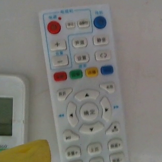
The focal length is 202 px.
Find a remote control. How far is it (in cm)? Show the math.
Location: (85, 105)
Edges: (53, 108), (121, 99)
Apparent size = √((121 - 53)² + (108 - 99)²) = 69 px
Actual size ≈ 4.7 cm
Depth = focal length × actual size / apparent size = 202 × 4.7 / 69 = 13.8 cm
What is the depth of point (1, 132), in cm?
13.3
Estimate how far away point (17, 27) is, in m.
0.142
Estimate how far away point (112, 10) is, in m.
0.150
